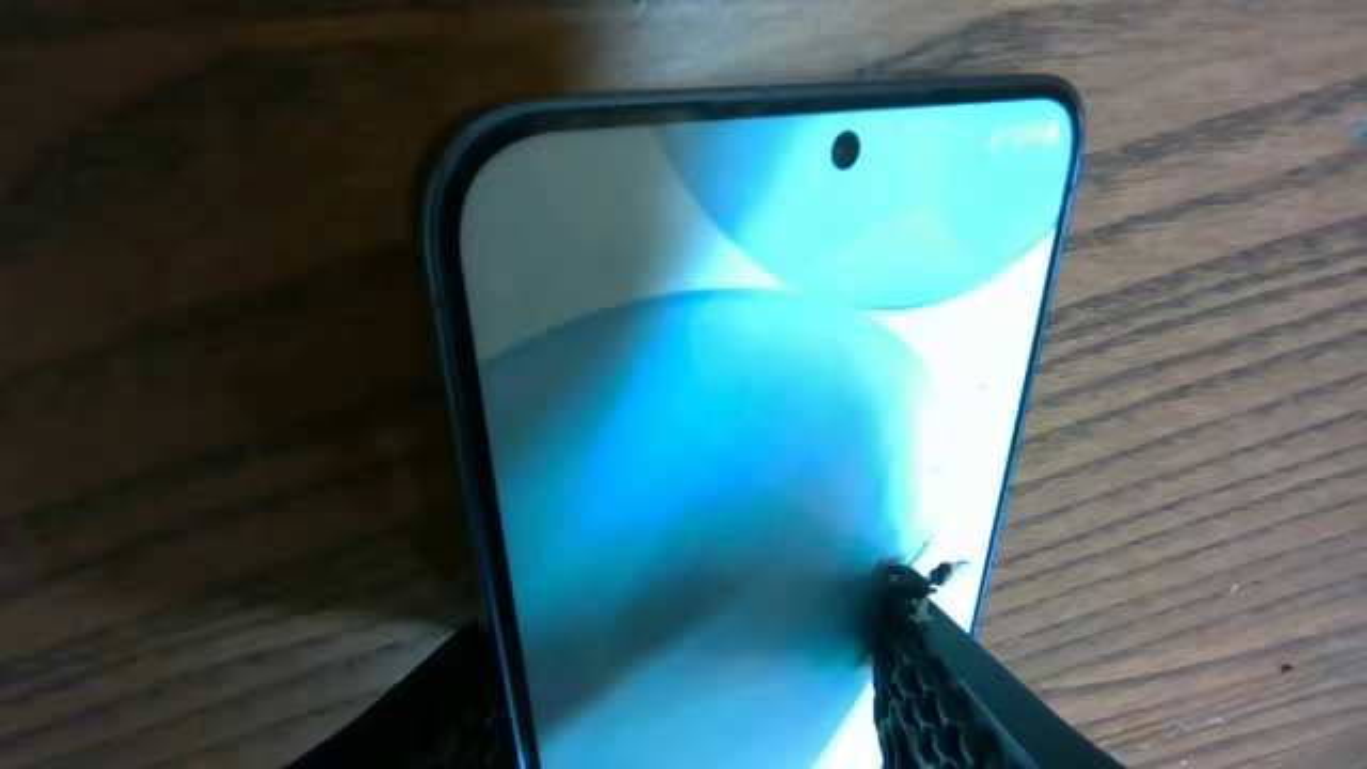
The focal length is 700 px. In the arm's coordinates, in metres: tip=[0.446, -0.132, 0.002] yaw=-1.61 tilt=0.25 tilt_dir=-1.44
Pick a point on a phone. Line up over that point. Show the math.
Phone: pixel (742, 268)
Spot straight below the gripper: (678, 631)
Gap right in the image ≈ 0.006 m
Gap up in the image ≈ 0.051 m
Image right, in the arm's axes = (cos(yaw), sin(yaw)) = (cos(-1.61), sin(-1.61)) = (-0.039, -0.999)
Image up, in the arm's axes = (-sin(yaw), cos(yaw)) = (0.999, -0.039)
Move = gap right · image right + gap up · image up = 0.006 · (-0.039, -0.999) + 0.051 · (0.999, -0.039) = (0.051, -0.008) m
Goal = tip + move = (0.446, -0.132) + (0.051, -0.008) = (0.497, -0.140) m
Distance to move = √(0.051² + (-0.008)²) = 0.052 m
Lined up before moving (within 0.02 m)? 0.052 ≥ 0.02, so no
